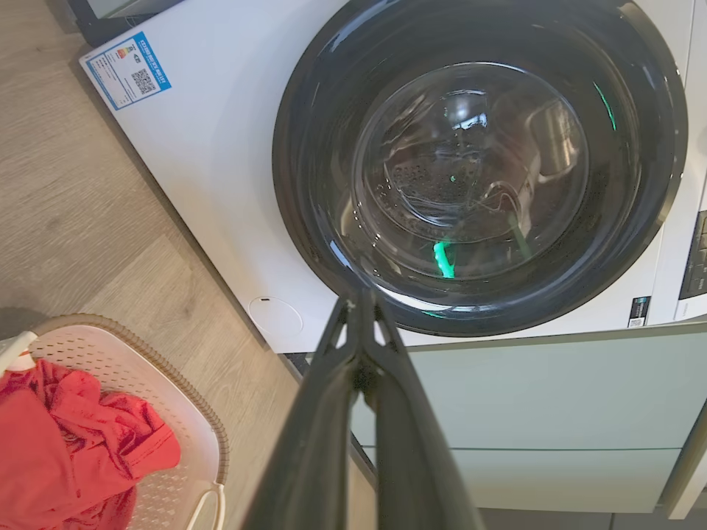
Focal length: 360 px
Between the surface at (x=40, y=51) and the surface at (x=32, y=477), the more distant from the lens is the surface at (x=40, y=51).
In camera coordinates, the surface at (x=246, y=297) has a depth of 69.9 centimeters.
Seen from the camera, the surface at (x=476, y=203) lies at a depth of 49.4 centimeters.
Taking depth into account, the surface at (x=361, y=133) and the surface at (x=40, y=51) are 44.1 centimeters apart.
